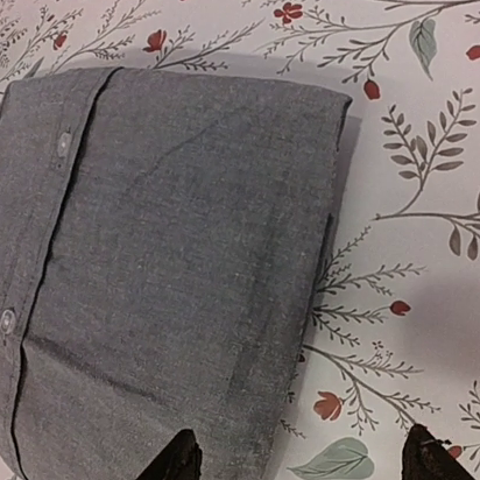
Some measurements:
What is the up/down distance the TCP must travel in the tool frame to align with the grey cloth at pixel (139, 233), in millimeters? Roughly is fine. Use a full sentence. Answer: To line the gripper up with the grey cloth in its own frame, it must move 28 millimeters up.
Find: distance between gripper tips and the button at pixel (7, 322). [millimeters] Roughly is fine. Use a full sentence. Answer: The gap between the jaw tips and the button at pixel (7, 322) is about 157 millimeters.
how far is the grey cloth in front of gripper along the direction its pointing
[millimeters] Roughly is fine. Use a full sentence. Answer: The forward offset of the grey cloth from the gripper's fingertips along the gripper's axis is 74 millimeters.
how far left-right is the grey cloth relative to the hand
[millimeters] Roughly is fine. Use a full sentence. Answer: Measured sideways from the fingers, the position of the grey cloth is 63 millimeters to the left.
